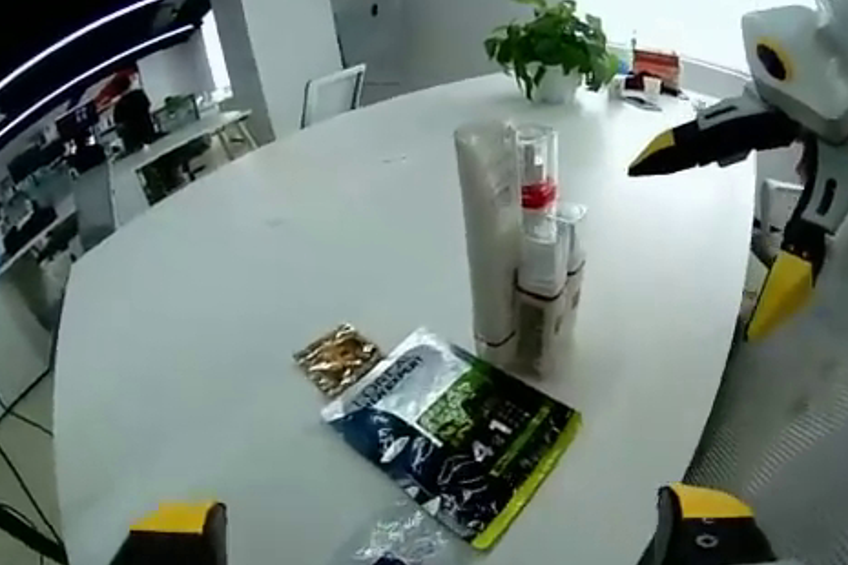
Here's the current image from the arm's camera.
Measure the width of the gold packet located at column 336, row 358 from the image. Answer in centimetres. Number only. 6.2
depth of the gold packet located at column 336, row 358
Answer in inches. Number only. 12.9
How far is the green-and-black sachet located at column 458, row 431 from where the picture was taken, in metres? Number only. 0.258
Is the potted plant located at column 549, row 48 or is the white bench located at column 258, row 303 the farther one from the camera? potted plant
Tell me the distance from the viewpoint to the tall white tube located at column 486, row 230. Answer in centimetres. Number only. 20.9
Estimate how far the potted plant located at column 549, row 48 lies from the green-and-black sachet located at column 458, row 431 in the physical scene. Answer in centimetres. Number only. 99.4
